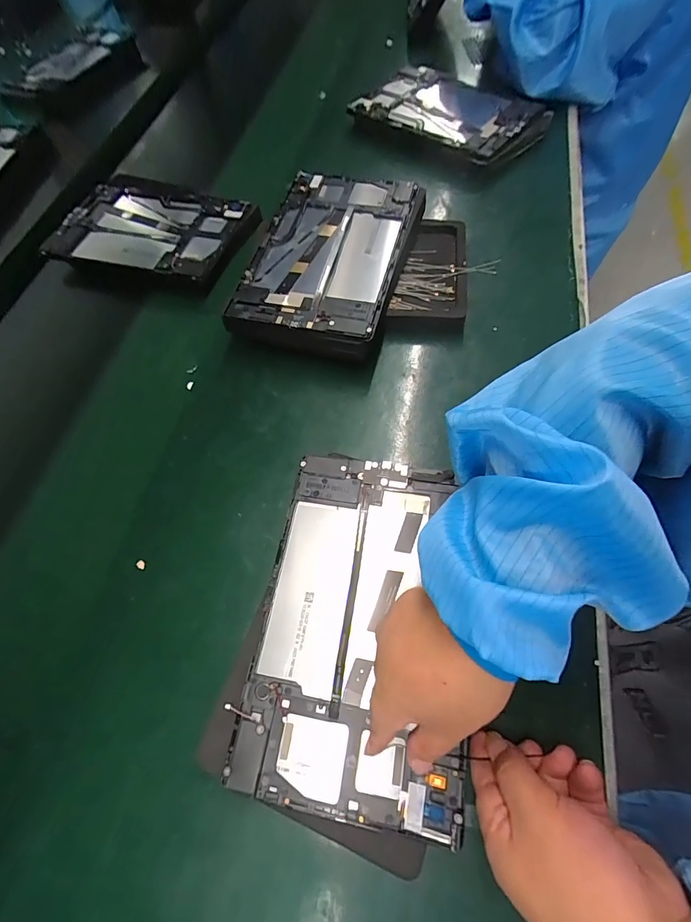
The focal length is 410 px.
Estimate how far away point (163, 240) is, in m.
0.528
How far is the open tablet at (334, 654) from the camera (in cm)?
30.0
